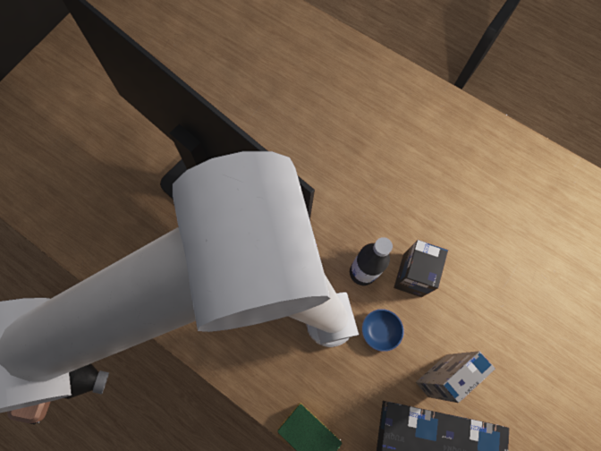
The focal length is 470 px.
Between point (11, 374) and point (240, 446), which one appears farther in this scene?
point (240, 446)

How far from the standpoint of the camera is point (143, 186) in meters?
1.092

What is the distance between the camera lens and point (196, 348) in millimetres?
988

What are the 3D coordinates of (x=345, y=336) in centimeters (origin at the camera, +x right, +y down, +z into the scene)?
(8.2, 20.3, 87.0)

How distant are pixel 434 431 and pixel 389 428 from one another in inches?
3.31

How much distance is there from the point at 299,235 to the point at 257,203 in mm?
28

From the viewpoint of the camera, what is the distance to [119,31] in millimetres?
681

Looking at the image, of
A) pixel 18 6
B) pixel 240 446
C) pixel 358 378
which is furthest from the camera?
pixel 240 446

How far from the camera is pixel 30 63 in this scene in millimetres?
1183

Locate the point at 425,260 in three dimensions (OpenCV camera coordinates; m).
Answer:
(0.243, 0.069, 0.936)

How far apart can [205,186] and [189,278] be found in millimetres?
52

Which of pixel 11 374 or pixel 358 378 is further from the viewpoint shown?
pixel 358 378

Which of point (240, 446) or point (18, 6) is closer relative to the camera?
point (18, 6)

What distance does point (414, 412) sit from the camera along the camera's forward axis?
0.918 meters

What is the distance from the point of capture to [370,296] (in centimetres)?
103.3

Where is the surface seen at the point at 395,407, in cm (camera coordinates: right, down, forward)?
(18.2, 35.1, 91.9)

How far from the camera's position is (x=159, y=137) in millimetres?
1131

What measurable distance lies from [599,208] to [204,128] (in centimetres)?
91.4

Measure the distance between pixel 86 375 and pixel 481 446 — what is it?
2.362 ft

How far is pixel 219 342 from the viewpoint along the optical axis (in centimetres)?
99.4

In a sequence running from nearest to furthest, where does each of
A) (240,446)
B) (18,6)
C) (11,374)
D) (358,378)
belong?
(11,374) < (358,378) < (18,6) < (240,446)

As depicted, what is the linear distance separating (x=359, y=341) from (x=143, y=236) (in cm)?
53.1

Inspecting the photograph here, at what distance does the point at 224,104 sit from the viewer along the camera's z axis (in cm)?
116.2
